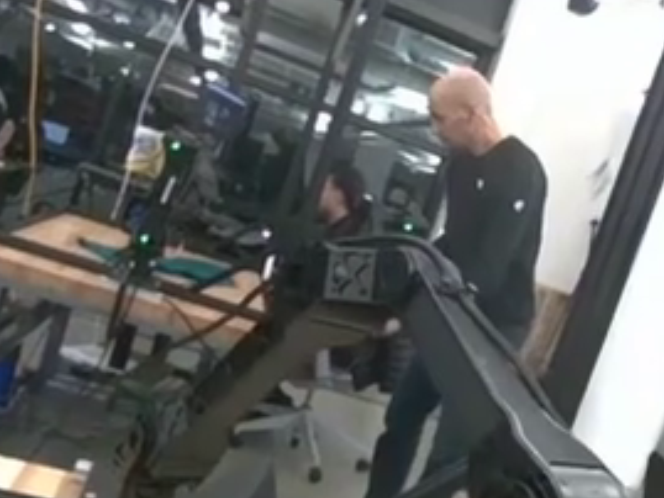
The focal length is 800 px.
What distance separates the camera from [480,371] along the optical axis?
44.2 centimetres

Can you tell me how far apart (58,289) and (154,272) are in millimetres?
284

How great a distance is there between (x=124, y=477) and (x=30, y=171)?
357.7 cm

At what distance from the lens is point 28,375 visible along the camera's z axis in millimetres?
2725

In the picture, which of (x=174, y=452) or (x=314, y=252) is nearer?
(x=314, y=252)

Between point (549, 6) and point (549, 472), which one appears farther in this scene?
point (549, 6)

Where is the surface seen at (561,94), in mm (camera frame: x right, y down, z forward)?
(1347, -894, 4689)

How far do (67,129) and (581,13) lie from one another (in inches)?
116.12

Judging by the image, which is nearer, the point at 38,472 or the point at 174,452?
the point at 174,452

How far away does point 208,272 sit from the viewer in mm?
2326

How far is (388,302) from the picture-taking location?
527mm

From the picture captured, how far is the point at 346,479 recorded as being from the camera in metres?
3.417

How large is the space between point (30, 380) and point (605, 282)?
7.796ft

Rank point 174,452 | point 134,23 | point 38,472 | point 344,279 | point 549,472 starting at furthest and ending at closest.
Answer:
1. point 134,23
2. point 38,472
3. point 174,452
4. point 344,279
5. point 549,472

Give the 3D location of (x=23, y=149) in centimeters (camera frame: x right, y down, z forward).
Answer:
(-150.7, -47.8, 413.0)

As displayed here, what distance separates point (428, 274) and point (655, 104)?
377mm

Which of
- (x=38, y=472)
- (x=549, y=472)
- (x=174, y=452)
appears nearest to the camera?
(x=549, y=472)

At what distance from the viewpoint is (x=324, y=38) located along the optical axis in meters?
4.798

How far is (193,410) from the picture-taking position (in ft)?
2.278

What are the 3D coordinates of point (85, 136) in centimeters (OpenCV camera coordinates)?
(-132.0, -59.1, 451.4)

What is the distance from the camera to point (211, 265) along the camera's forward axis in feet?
8.069

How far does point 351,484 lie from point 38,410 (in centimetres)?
138.3

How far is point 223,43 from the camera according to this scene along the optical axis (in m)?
4.733
